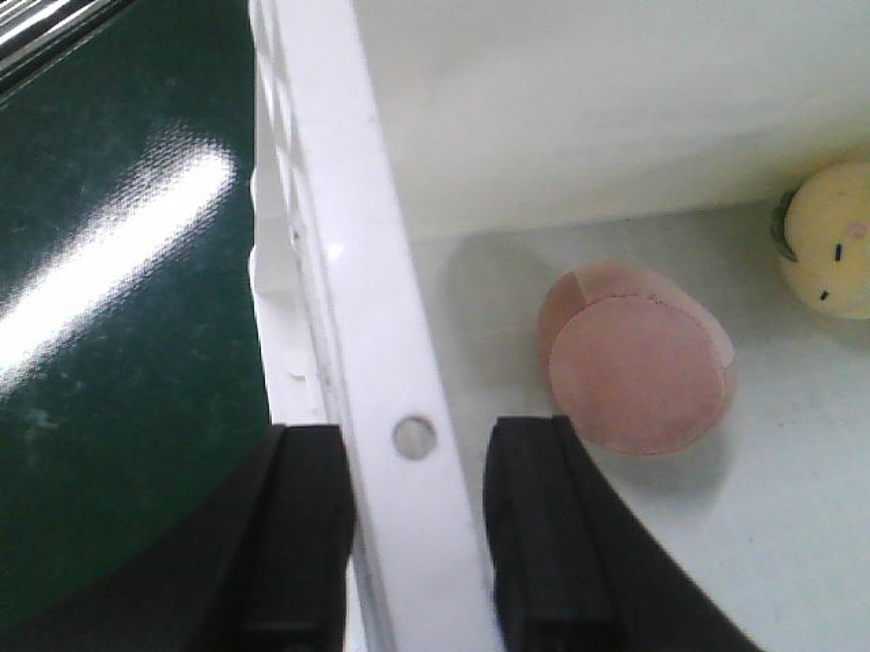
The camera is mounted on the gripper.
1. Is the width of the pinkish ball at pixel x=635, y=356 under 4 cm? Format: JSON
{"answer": false}
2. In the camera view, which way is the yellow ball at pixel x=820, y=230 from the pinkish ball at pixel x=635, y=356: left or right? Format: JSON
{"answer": "right"}
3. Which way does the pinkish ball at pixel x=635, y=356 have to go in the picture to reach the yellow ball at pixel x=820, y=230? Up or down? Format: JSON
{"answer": "up"}
